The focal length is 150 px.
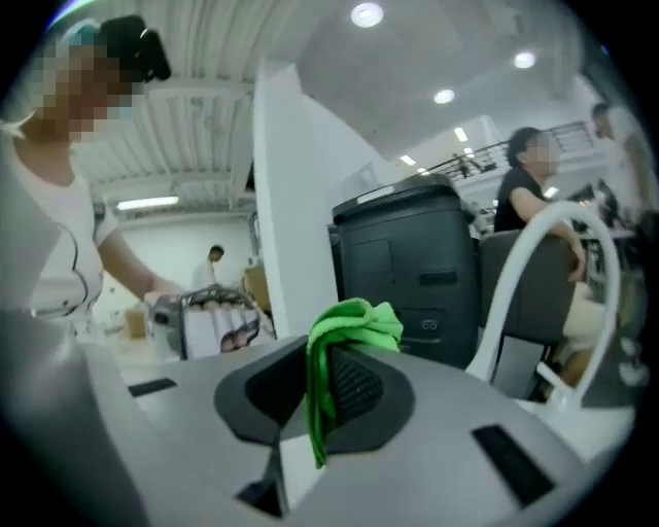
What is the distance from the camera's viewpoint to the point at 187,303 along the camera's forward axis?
13.7 centimetres

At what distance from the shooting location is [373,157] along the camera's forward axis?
2.533 metres

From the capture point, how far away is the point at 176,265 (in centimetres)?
228.6

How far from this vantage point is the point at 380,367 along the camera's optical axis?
60 millimetres

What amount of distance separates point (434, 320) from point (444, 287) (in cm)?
11.6

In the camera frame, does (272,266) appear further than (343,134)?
No

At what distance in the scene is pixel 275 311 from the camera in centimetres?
63.8

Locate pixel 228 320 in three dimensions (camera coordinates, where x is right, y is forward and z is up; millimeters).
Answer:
(-95, 139, -59)

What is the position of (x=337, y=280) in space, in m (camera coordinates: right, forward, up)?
(0.078, 0.767, -0.088)

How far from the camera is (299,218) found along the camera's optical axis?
0.585 m

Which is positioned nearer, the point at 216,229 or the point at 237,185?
the point at 237,185

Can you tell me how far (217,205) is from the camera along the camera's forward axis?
2830 millimetres

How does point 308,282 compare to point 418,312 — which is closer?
point 418,312

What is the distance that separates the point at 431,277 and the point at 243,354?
21.12 inches

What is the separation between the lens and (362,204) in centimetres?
51.3

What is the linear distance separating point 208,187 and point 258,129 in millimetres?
2665

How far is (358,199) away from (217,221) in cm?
322.8
